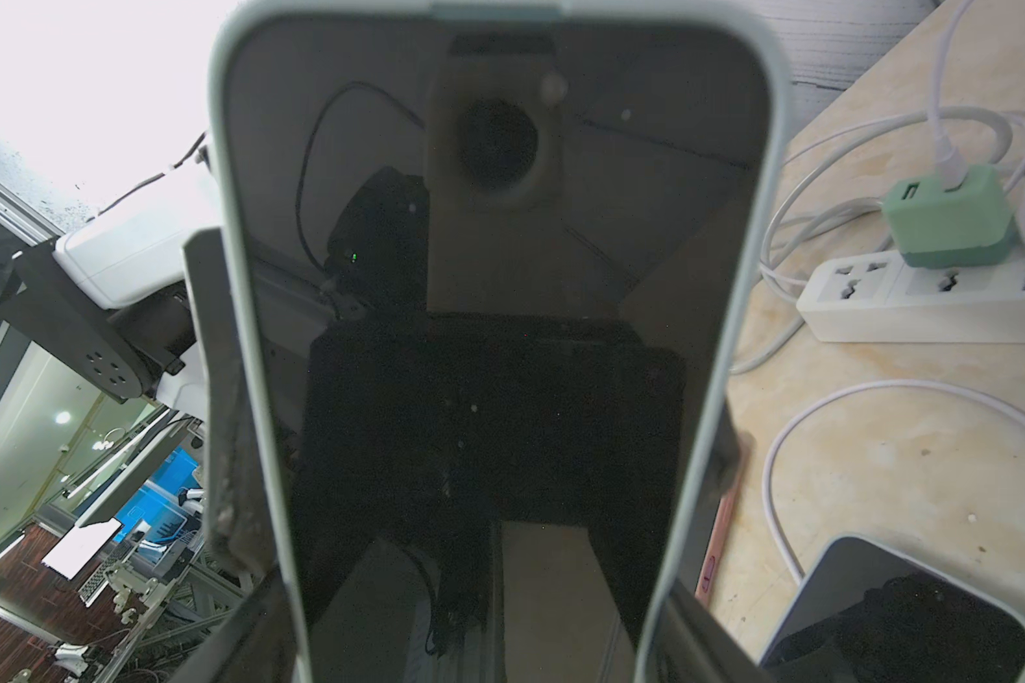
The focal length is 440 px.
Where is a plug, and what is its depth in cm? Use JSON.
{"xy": [952, 226], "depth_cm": 23.3}
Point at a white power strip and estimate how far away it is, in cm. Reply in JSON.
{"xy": [870, 299], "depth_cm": 26.9}
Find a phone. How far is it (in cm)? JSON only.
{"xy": [883, 621], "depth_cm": 18.9}
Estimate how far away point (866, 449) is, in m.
0.245
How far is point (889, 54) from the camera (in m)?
0.457
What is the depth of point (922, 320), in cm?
25.0
